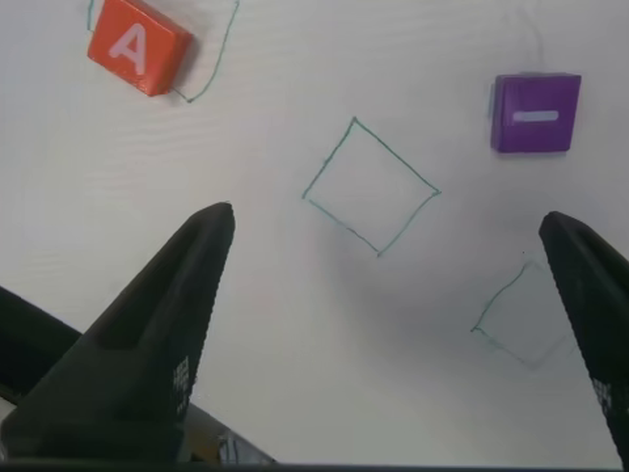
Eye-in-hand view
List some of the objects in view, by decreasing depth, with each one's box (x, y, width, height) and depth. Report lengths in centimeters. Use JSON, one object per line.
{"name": "red block", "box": [88, 0, 103, 96], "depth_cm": 16.9}
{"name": "purple block", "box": [491, 73, 91, 80], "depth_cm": 16.8}

